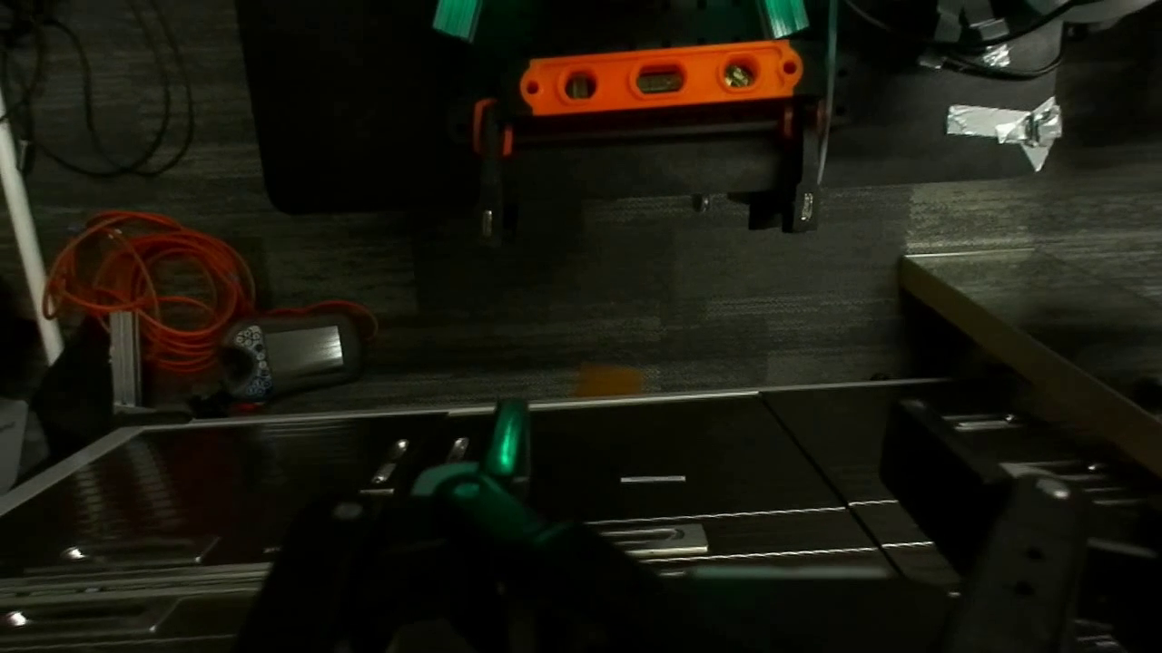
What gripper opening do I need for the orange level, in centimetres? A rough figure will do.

4 cm

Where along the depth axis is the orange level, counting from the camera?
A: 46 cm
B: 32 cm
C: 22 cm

A: 46 cm

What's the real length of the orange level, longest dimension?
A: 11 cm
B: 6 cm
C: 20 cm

C: 20 cm

